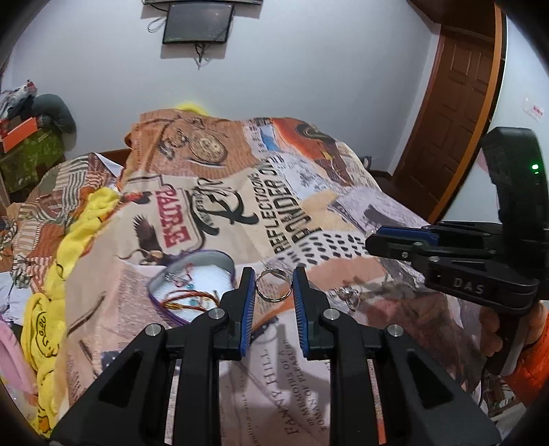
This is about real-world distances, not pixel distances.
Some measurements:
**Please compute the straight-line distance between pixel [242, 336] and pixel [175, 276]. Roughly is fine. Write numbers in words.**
one hundred sixty-six millimetres

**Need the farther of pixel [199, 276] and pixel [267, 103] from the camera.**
pixel [267, 103]

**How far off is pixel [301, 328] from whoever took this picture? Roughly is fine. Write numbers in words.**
eighty millimetres

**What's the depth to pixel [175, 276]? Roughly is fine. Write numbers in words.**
two hundred seven millimetres

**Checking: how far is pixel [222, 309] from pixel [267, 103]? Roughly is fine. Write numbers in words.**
one thousand five hundred fourteen millimetres

